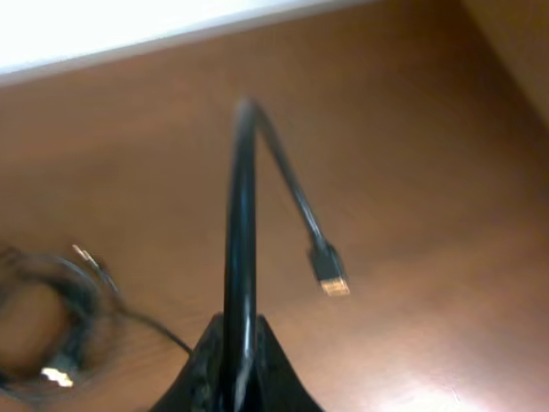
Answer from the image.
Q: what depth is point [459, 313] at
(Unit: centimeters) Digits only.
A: 48.6
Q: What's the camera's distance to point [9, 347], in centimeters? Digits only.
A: 37.4
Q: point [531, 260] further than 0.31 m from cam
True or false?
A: True.
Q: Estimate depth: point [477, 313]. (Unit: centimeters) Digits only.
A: 49.1
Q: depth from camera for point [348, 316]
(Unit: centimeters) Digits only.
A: 45.8
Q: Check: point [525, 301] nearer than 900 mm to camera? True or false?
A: True.
